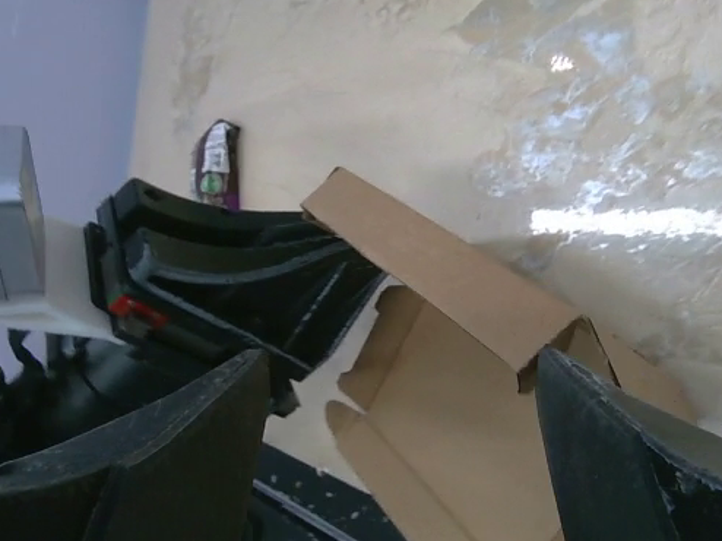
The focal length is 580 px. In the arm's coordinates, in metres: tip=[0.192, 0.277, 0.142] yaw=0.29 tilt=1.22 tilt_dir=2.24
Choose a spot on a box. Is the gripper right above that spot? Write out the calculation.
Box: pixel (443, 439)
Going straight down, the gripper lands at: (623, 376)
Offset right in the image: about -0.075 m
Offset up in the image: about -0.028 m
Image right, in the arm's axes = (cos(yaw), sin(yaw)) = (cos(0.29), sin(0.29)) = (0.958, 0.286)
Image up, in the arm's axes = (-sin(yaw), cos(yaw)) = (-0.286, 0.958)
Move = offset right * image right + offset up * image up = -0.075 * (0.958, 0.286) + (-0.028) * (-0.286, 0.958) = (-0.064, -0.048) m
Target = tip + move = (0.192, 0.277) + (-0.064, -0.048) = (0.128, 0.229) m
Distance to move = sqrt((-0.064)^2 + (-0.048)^2) = 0.080 m
Lined up (within 0.02 m)? 0.080 >= 0.02, so no
